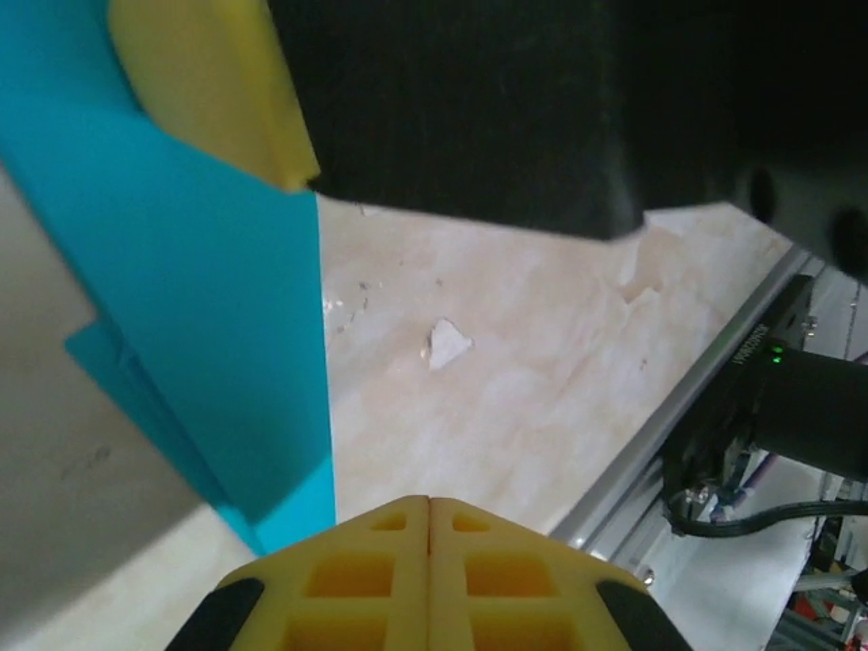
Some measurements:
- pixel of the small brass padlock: No small brass padlock in view
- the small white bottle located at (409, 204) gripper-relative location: Not in this picture
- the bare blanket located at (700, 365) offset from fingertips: Bare blanket not visible
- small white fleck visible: True
